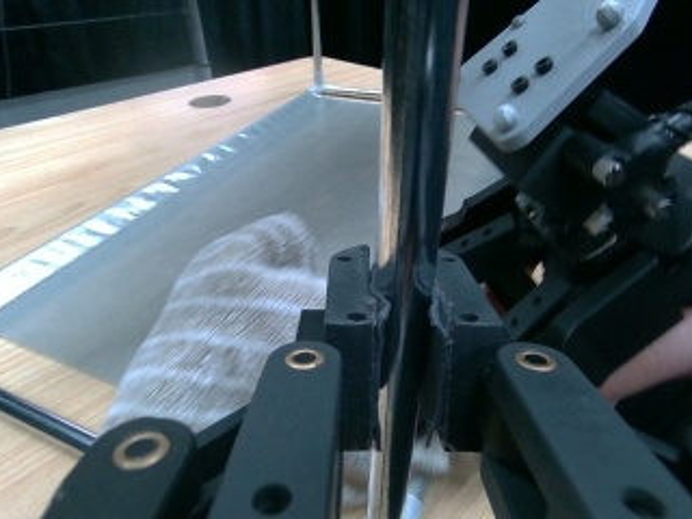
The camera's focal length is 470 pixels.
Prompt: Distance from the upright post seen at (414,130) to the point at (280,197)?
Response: ~0.305 meters

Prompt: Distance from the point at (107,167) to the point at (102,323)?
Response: ~0.217 meters

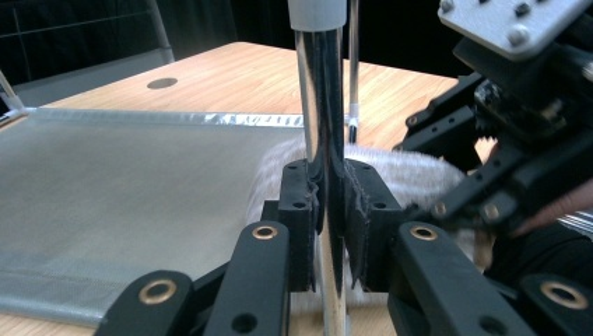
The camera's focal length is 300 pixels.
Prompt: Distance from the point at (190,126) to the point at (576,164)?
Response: ~0.365 meters

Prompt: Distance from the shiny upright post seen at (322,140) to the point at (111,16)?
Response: ~1.898 meters

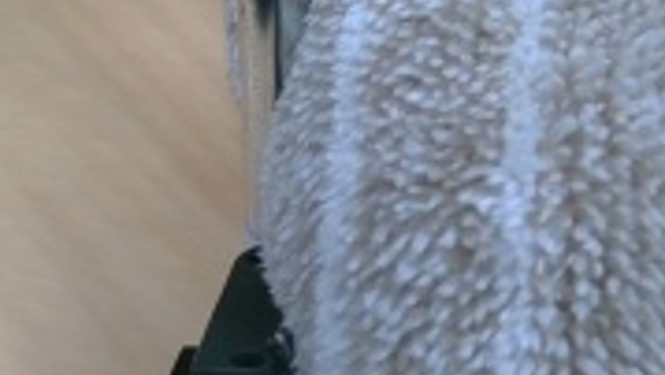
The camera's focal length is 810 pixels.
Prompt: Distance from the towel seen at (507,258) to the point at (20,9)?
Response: ~0.147 meters

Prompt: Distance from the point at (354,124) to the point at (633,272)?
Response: ~0.027 meters

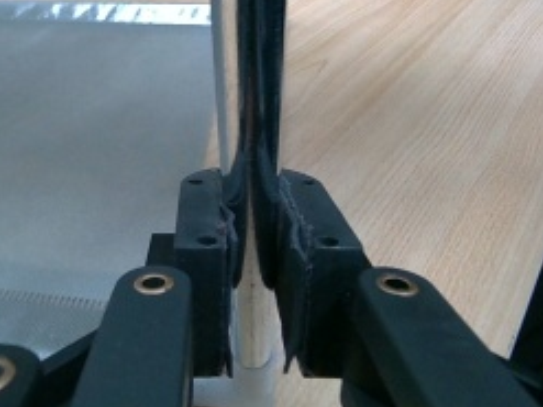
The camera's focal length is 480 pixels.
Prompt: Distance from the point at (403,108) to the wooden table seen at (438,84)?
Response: ~0.036 meters

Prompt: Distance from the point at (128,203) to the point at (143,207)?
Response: ~0.007 meters

